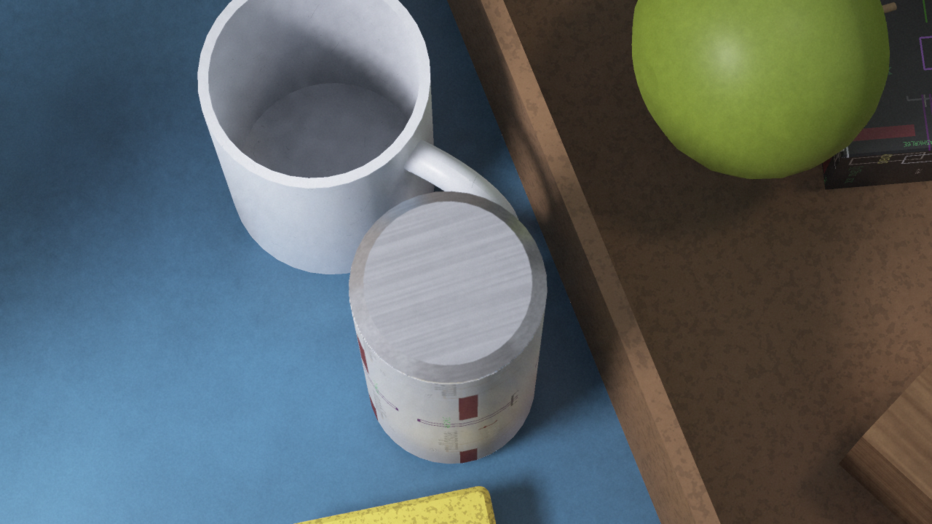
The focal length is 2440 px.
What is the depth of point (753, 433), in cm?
77.2
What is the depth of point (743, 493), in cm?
76.7
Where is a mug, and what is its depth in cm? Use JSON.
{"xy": [323, 123], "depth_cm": 79.7}
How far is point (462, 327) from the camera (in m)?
0.646
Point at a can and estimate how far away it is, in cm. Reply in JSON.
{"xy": [449, 324], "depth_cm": 64.7}
